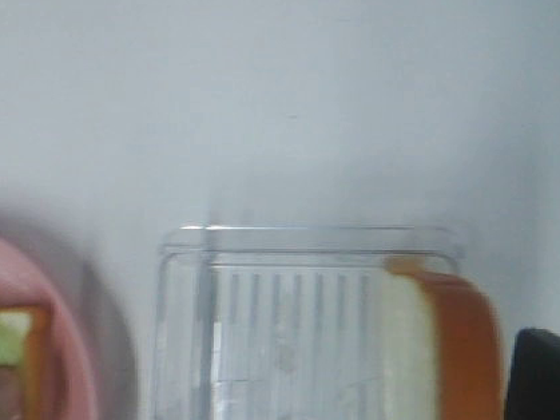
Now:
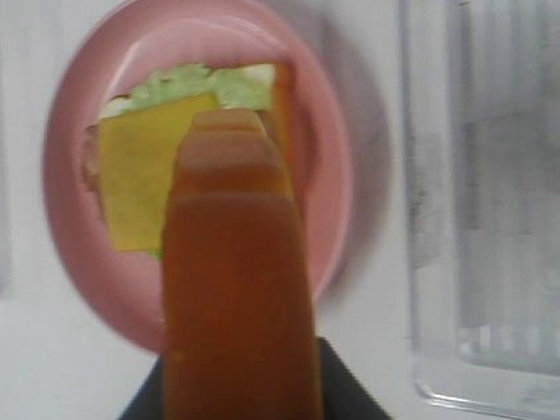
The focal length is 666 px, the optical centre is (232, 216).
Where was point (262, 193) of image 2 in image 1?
moved
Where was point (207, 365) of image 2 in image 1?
moved
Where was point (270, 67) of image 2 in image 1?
[26, 313]
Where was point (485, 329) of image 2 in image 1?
out of view
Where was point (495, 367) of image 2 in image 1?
out of view
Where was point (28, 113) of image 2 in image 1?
out of view
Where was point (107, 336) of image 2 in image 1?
out of view
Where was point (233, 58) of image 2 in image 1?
out of view
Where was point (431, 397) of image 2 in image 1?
out of view
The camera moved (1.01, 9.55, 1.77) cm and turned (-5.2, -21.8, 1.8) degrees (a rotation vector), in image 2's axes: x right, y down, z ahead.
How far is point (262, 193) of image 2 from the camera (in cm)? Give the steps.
In image 1: it moved, so can't triangulate
Estimated depth ≈ 9.4 cm
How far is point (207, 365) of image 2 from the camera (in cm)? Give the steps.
In image 1: it moved, so can't triangulate
Estimated depth ≈ 8.1 cm
